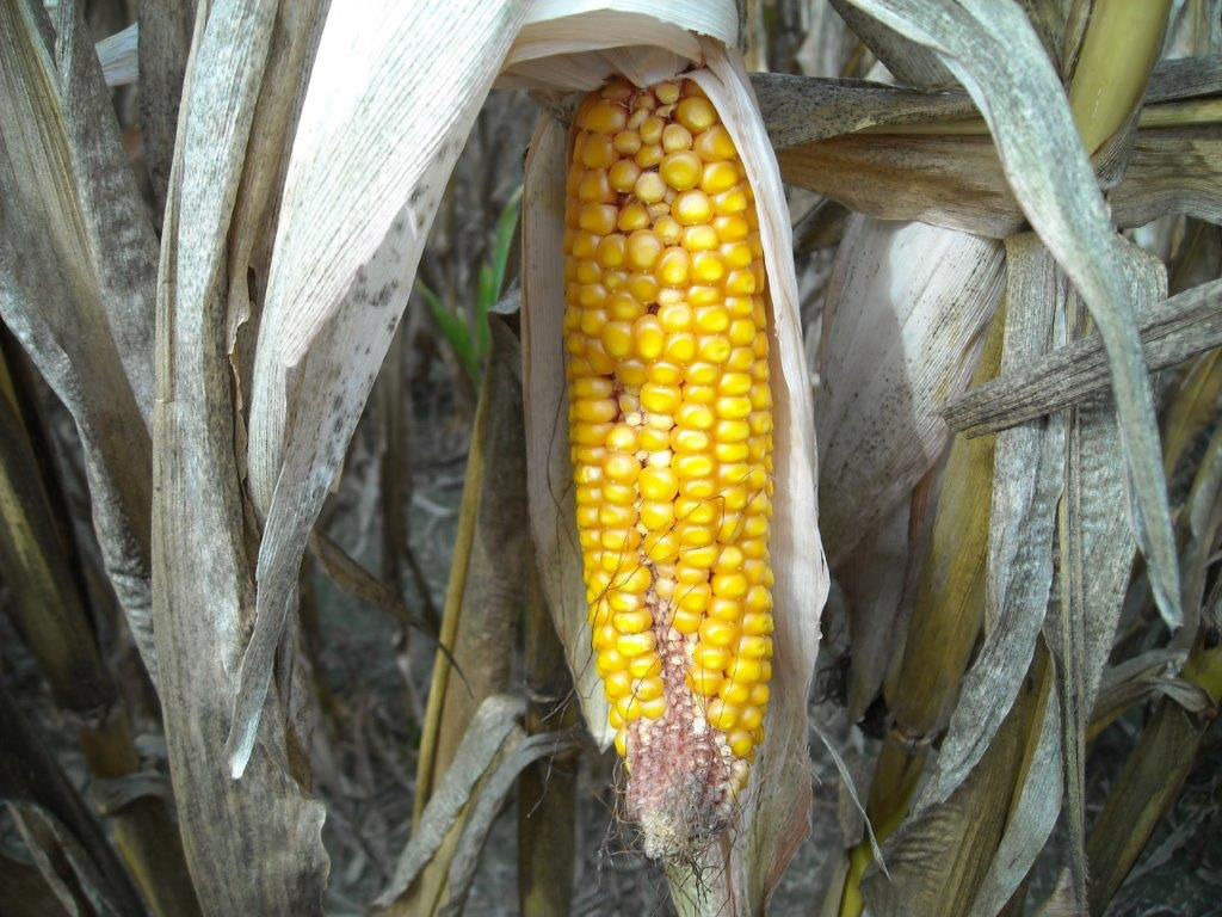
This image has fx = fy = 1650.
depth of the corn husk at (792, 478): 41.8cm.
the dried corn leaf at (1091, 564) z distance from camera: 43.2cm.
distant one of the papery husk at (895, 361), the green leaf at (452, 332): The green leaf.
